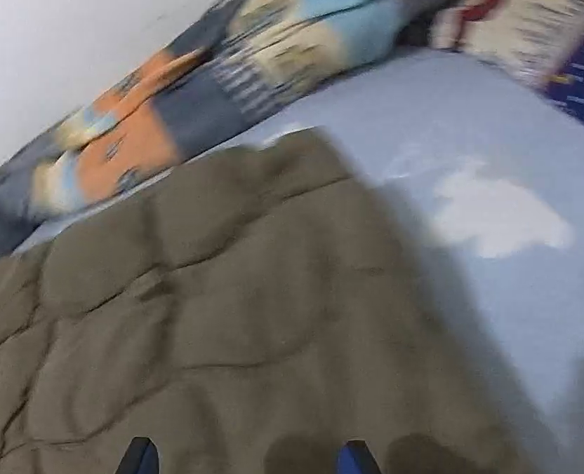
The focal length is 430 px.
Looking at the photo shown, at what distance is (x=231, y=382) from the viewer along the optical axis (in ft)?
0.638

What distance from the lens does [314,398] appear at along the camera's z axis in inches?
7.01

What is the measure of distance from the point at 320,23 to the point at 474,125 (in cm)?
30.0

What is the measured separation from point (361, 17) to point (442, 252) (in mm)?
453

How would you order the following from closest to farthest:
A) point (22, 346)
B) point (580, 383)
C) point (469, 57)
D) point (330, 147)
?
point (580, 383)
point (22, 346)
point (330, 147)
point (469, 57)

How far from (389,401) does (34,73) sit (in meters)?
1.176

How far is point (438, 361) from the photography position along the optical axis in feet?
0.561

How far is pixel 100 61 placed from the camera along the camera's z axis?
98.7 centimetres

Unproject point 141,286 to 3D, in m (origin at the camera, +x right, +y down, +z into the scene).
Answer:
(-0.093, 0.029, 0.254)

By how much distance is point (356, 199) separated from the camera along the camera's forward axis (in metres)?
0.261

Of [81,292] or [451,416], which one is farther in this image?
[81,292]

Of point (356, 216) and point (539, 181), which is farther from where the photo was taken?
point (539, 181)

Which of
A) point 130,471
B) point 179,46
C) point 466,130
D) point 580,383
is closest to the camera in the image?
point 130,471

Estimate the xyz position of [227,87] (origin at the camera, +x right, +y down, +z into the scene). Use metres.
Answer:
(-0.092, -0.232, 0.626)

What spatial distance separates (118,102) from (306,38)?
342mm

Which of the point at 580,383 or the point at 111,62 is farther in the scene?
the point at 111,62

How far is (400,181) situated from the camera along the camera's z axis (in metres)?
0.416

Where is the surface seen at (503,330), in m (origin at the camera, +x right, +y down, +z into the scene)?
(0.141, 0.054, 0.256)

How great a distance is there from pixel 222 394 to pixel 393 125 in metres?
0.412

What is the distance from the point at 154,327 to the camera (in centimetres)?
22.7

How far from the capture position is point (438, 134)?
460 millimetres

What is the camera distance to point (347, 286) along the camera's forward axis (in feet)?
0.717

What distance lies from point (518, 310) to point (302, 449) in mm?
187
